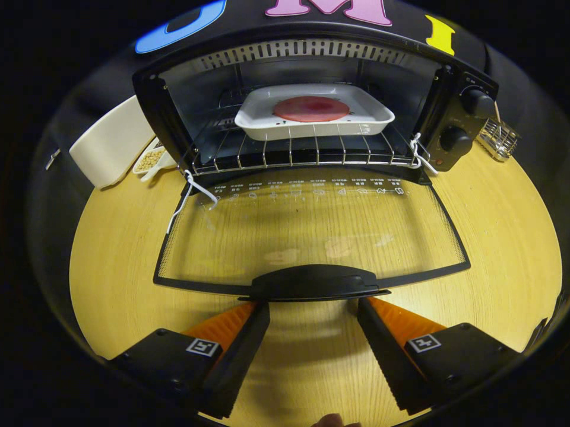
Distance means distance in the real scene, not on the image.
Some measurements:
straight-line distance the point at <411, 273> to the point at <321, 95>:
0.262 m
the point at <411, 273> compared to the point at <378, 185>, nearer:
the point at <411, 273>
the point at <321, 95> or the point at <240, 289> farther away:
the point at <321, 95>
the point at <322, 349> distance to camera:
0.126 m
